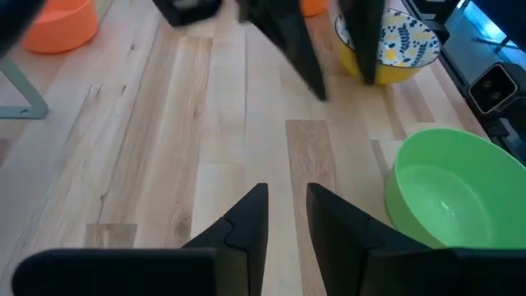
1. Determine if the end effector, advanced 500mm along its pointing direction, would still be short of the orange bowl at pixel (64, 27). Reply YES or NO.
NO
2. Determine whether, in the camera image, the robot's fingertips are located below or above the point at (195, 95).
below
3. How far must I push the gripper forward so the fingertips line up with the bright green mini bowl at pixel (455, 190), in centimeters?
12.7cm
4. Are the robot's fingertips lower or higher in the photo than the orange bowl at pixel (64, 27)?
lower
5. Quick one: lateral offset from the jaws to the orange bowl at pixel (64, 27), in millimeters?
240mm to the left
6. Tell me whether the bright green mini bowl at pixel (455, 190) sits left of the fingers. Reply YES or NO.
NO
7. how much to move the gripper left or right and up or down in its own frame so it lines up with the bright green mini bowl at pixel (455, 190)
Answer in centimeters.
17.1cm to the right, 6.6cm down
